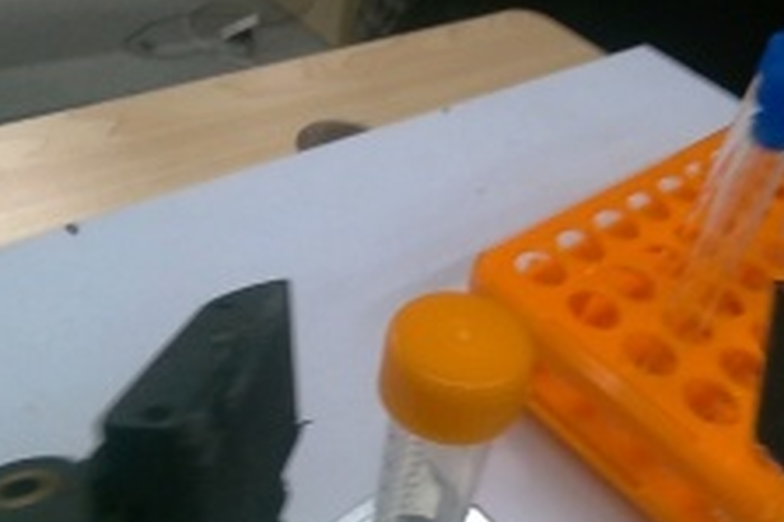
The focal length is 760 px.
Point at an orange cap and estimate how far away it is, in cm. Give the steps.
Location: (460, 348)
Opposite edges: (445, 443), (466, 294)
Apparent span = √((466 − 445)² + (443 − 294)²) = 150 px
True span ≈ 2.2 cm
Distance = focal length × true span / apparent span = 760 × 2.2 / 150 = 11.1 cm
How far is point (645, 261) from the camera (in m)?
0.264
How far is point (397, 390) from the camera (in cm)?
10.2
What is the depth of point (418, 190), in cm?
34.7
